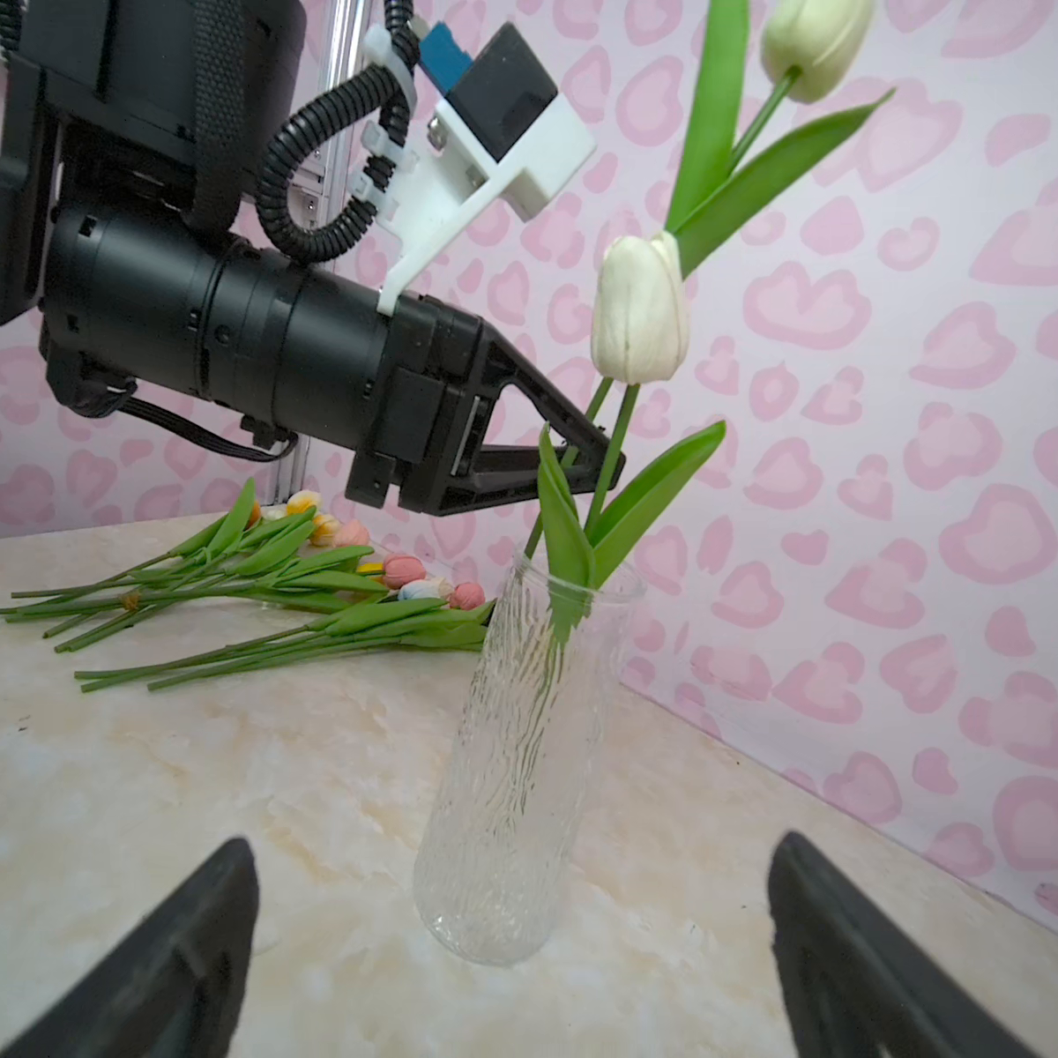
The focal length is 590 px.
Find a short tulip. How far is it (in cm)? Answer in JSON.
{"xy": [639, 306], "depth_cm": 19.9}
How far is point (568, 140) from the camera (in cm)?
19.9
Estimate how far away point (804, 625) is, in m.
0.54
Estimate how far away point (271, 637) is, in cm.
49.3
